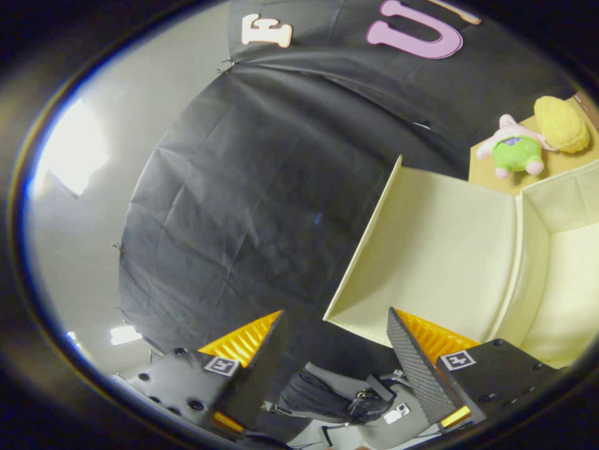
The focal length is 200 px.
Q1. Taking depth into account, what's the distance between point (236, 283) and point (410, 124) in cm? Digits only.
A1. 95

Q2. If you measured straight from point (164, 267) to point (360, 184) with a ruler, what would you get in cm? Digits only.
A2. 81

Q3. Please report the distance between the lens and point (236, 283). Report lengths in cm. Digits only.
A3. 65

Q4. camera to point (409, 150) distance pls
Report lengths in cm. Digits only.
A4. 67

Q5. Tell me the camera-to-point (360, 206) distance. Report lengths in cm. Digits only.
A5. 68

